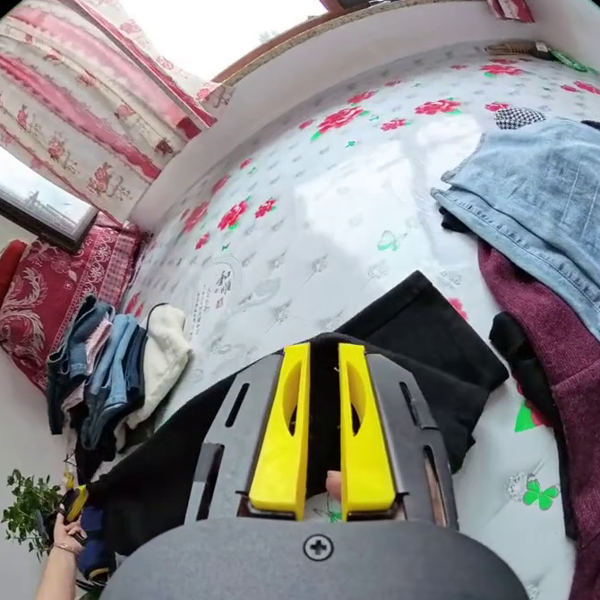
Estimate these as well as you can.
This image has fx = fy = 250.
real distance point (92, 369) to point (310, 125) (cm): 114.3
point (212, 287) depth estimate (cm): 69.5
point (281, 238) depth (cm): 60.8
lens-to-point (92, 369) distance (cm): 45.0
